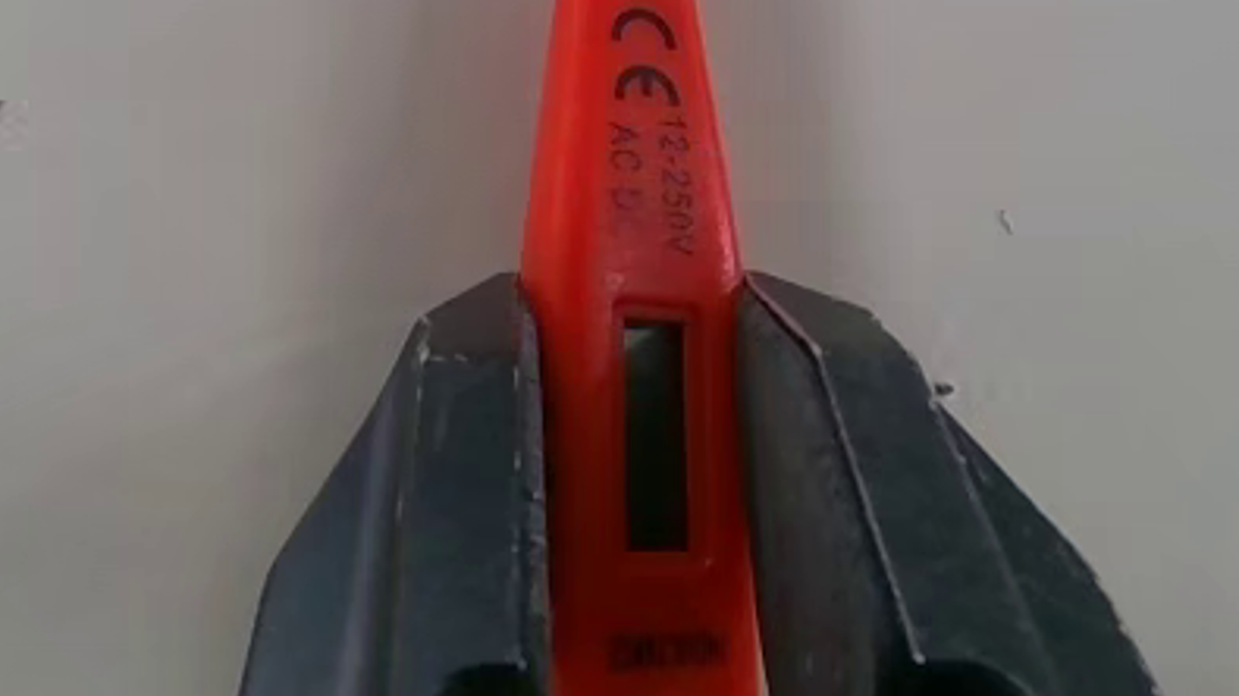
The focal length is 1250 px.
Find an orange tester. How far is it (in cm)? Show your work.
Pixel: (632, 286)
Edge pixels: (525, 297), (735, 289)
Apparent size = sqrt((735 - 525)^2 + (297 - 289)^2) = 210 px
Actual size ≈ 1.5 cm
Distance = focal length * actual size / apparent size = 1250 * 1.5 / 210 = 8.9 cm
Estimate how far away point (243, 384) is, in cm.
9.9
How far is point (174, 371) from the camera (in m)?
0.098
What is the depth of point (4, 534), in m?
0.092
